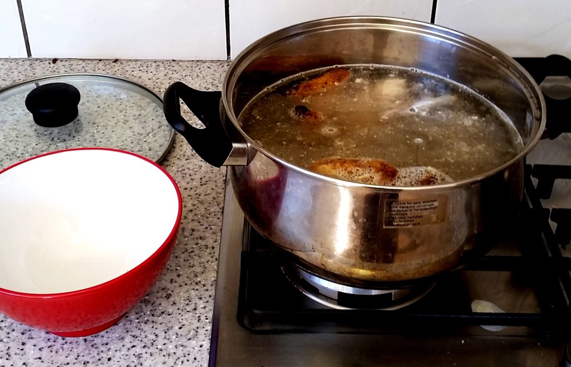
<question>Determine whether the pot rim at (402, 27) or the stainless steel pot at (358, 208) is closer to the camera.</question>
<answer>The stainless steel pot</answer>
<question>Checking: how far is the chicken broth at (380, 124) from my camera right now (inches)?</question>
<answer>32.2 in</answer>
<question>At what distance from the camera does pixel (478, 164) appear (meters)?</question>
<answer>0.771 m</answer>
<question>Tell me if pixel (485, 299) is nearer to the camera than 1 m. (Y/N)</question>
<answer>Y</answer>
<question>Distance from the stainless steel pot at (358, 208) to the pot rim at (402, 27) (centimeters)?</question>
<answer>26.5 cm</answer>
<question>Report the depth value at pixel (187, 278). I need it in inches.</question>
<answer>29.4 in</answer>
